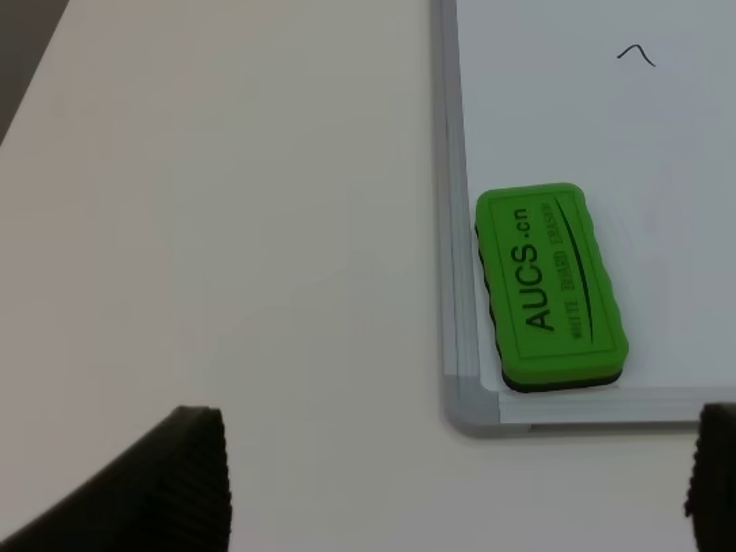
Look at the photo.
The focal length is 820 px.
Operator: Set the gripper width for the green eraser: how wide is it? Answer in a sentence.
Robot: The width across the green eraser works out to 5.6 cm.
